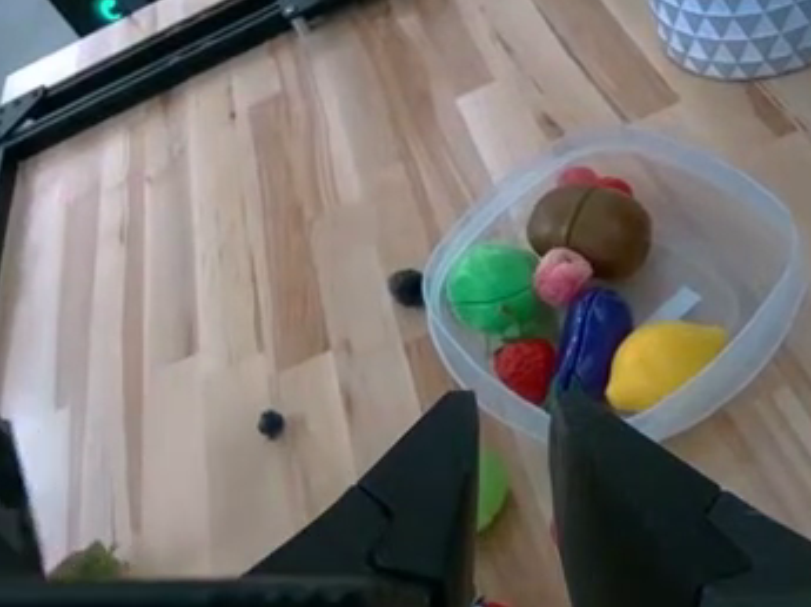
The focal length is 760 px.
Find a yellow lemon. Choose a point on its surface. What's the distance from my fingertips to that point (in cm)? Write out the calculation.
Where the fingertips would meet: pixel (527, 432), depth ≈ 11.0 cm
Yellow lemon: pixel (668, 349), depth ≈ 33.1 cm
Ahead = object depth - fingertip depth = 33.1 - 11.0 = 22.1 cm
Right of the fingertips ≈ 8.2 cm
Down from the fingertips ≈ 0.3 cm
Straight-line distance = √(ahead² + right² + down²) = √(22.1² + 8.2² + 0.3²) = 23.6 cm
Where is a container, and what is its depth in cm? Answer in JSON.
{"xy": [725, 252], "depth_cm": 41.3}
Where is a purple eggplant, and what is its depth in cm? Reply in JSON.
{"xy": [600, 323], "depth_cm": 36.6}
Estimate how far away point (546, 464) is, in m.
0.376
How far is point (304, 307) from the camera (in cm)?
49.3
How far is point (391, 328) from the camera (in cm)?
45.9
